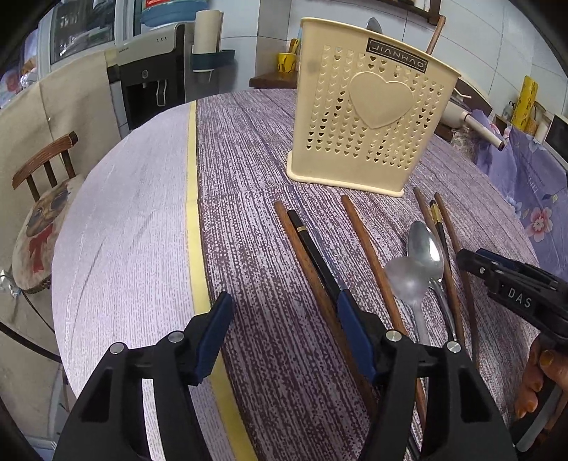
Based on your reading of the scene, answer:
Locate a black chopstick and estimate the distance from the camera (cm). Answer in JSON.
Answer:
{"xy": [312, 248], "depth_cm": 15.7}

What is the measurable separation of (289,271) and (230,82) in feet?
3.013

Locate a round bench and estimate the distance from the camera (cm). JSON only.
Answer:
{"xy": [249, 149], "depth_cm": 24.6}

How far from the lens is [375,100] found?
13.8cm

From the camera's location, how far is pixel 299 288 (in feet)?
0.450

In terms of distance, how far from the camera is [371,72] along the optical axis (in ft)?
0.393

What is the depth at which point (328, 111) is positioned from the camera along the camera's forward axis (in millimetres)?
153

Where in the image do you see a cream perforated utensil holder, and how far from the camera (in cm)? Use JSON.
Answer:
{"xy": [369, 110], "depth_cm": 14.6}

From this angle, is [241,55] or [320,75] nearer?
[320,75]

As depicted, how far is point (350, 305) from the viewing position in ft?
0.319

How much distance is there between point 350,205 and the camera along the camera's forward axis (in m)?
0.187

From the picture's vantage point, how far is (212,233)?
0.522 feet

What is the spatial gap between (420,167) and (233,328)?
0.332 m

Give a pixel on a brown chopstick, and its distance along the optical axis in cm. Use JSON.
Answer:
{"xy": [295, 241], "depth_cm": 15.9}

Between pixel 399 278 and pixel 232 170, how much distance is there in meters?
0.186

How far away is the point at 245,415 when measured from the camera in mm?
84

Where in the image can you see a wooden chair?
(39, 199)

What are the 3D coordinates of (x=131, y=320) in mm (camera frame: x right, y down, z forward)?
(-98, 53, 107)

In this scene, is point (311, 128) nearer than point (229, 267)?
No

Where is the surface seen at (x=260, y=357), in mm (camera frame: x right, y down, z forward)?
(-13, 66, 107)

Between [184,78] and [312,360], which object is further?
[184,78]

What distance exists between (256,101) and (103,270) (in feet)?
1.364
